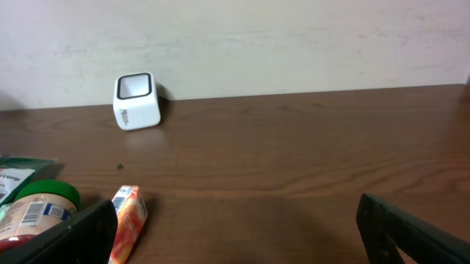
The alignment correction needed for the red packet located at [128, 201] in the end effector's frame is 0.11 meters left and 0.10 meters down.
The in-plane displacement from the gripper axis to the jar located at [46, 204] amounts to 0.20 meters left and 0.10 meters down.
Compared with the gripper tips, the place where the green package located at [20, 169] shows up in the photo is higher.
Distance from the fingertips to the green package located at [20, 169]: 0.40 meters.
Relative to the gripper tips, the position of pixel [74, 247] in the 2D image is lower.
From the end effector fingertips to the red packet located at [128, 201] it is 0.20 meters.
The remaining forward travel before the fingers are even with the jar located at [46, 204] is 0.12 meters.
